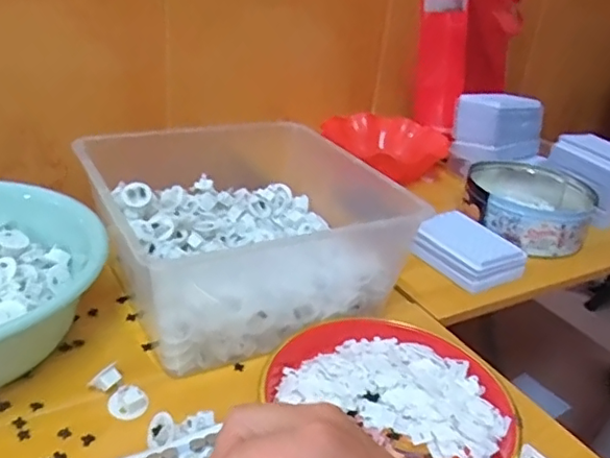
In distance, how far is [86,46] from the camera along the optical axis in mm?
878

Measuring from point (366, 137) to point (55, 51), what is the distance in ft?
1.76

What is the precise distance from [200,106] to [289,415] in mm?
743

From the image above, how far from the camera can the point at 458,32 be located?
39.18 inches

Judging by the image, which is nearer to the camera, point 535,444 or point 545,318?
point 535,444

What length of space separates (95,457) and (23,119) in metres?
0.62

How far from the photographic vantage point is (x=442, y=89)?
1.06 metres

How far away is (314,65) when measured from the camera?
1.01 meters

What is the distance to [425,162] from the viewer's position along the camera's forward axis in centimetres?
95.0

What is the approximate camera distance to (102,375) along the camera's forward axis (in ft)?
1.67

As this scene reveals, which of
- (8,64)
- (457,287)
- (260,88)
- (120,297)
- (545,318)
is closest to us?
(120,297)

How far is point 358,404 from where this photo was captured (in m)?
0.52

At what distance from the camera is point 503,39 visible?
1075mm

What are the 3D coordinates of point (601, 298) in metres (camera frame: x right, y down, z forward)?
(0.833, 0.196, 1.659)

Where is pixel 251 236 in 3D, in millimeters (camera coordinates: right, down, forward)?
(-63, 9, 696)

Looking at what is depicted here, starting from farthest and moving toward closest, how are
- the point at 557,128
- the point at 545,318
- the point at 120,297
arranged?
the point at 557,128 → the point at 545,318 → the point at 120,297

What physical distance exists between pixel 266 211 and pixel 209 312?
20.7 centimetres

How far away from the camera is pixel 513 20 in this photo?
3.393 feet

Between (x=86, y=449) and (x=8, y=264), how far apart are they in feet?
0.69

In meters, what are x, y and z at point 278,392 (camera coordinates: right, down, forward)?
(-0.023, 0.145, 0.523)

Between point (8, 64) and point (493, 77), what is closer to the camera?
point (8, 64)

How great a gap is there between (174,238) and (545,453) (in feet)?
1.39

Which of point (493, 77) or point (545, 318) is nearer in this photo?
point (493, 77)
